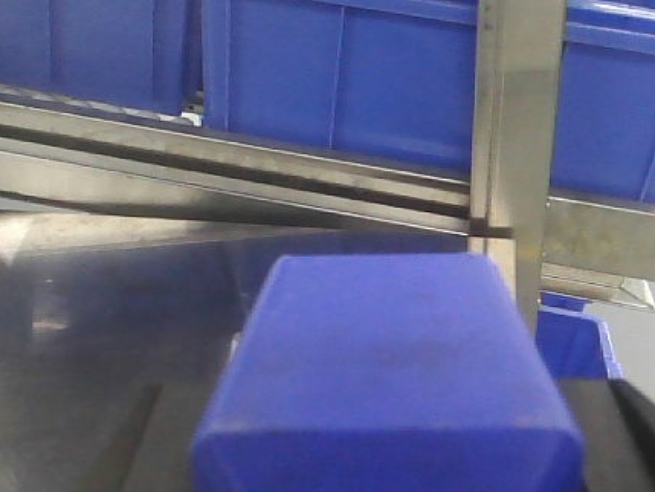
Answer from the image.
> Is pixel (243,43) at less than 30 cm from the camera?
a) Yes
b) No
b) No
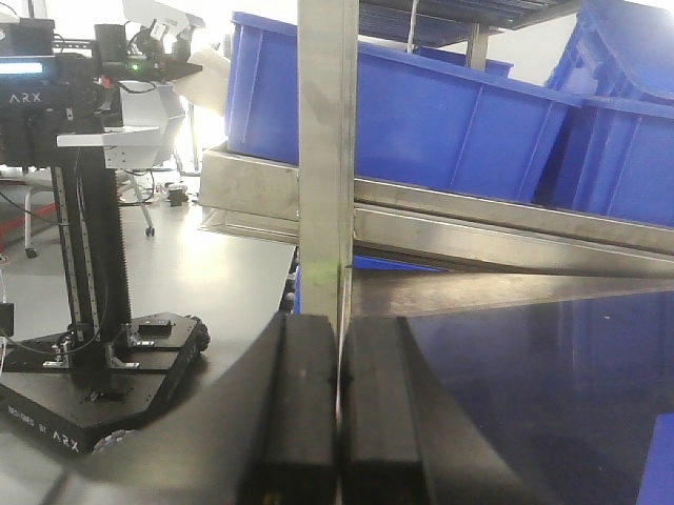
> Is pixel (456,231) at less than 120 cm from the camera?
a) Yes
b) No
a) Yes
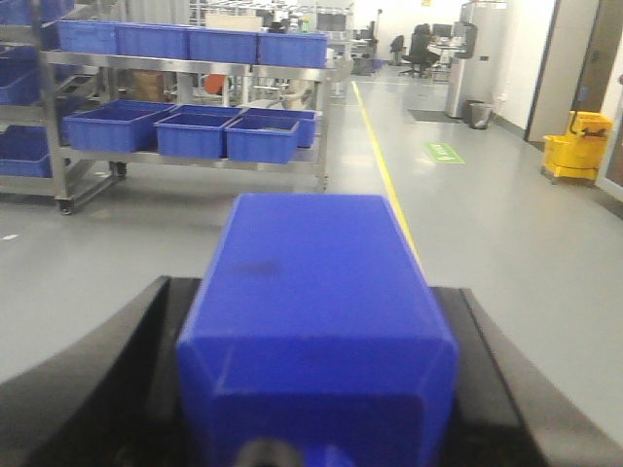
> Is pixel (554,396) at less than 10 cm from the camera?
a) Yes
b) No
a) Yes
